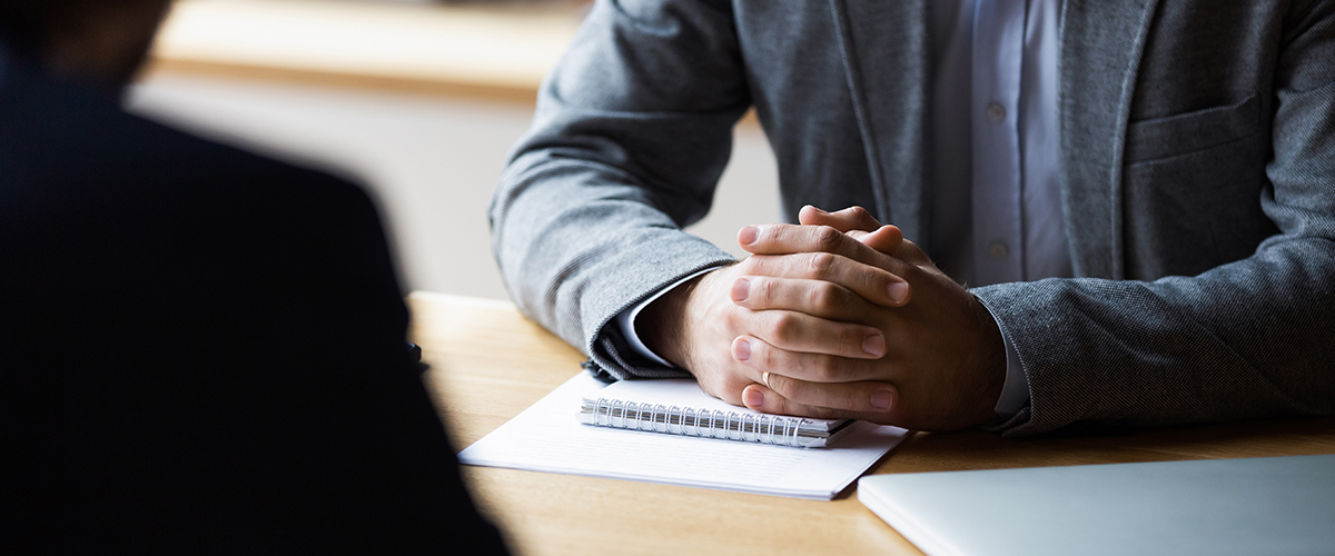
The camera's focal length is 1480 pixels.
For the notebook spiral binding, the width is 0.015 m.
